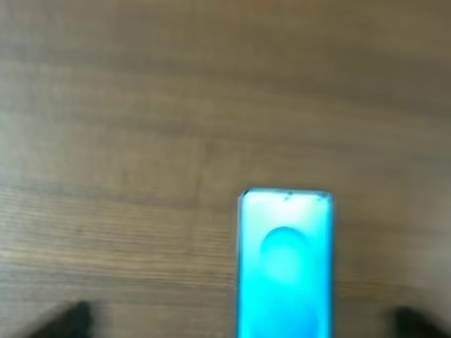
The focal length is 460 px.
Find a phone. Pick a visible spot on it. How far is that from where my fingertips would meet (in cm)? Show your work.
Where the fingertips would meet: pixel (245, 327), depth ≈ 9.5 cm
Phone: pixel (284, 239), depth ≈ 33.5 cm
Ahead = object depth − fingertip depth = 33.5 − 9.5 = 24.0 cm
Right of the fingertips ≈ 2.6 cm
Down from the fingertips ≈ 2.1 cm
Distance = √(ahead² + right² + down²) = √(24.0² + 2.6² + 2.1²) = 24.2 cm
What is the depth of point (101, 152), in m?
0.32
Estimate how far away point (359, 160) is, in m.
0.37
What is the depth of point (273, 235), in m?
0.33
